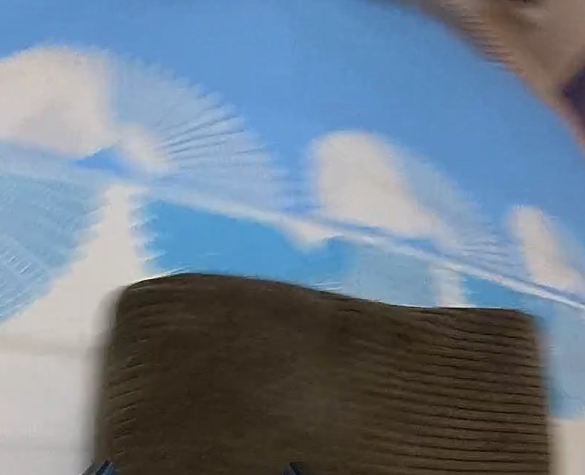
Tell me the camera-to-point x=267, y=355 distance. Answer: It's 25.3 cm away.
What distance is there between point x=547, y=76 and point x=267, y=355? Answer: Somewhere around 147.1 cm.
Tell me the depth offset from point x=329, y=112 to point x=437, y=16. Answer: It's 59.8 cm farther away.
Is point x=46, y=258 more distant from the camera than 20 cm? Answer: Yes
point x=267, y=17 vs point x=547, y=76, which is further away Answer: Point x=547, y=76 is the farther one.
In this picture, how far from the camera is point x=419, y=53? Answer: I'd say 90.6 cm.
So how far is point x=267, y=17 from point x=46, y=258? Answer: Just about 50.2 cm.
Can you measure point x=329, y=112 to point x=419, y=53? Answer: It comes to 41.4 cm.
